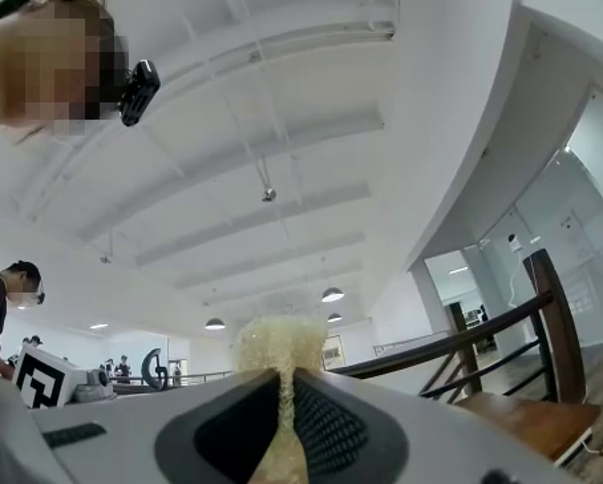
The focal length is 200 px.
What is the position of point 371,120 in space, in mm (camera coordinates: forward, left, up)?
(2739, -1034, 1813)

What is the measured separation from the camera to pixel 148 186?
276.9 cm

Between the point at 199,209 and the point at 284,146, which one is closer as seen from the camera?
the point at 284,146

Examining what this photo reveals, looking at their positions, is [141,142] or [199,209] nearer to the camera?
[141,142]

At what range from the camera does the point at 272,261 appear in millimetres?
5429

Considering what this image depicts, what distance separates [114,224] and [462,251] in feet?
23.441

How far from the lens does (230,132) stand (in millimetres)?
2523

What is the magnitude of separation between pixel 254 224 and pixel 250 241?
0.745 metres

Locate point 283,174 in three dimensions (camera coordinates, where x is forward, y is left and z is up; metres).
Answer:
(3.396, 0.297, 1.158)

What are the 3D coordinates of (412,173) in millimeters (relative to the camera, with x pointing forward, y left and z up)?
(2375, -1403, 894)

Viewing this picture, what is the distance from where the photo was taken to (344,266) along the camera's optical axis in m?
6.556

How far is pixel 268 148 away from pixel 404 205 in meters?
2.123

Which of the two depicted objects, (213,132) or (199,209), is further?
(199,209)

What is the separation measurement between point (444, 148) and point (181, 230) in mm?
4570

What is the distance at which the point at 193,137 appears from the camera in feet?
7.898

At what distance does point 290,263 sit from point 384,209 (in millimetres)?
3074

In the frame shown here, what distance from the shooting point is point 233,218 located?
4.041 metres

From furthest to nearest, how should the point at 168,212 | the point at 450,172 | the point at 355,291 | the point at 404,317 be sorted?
the point at 355,291 → the point at 404,317 → the point at 168,212 → the point at 450,172

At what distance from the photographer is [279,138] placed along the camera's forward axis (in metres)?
2.738

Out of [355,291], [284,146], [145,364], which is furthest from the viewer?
[355,291]

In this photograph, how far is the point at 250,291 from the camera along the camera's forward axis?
6.505m

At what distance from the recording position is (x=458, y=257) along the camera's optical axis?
154.58 inches

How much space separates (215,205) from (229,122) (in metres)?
1.630
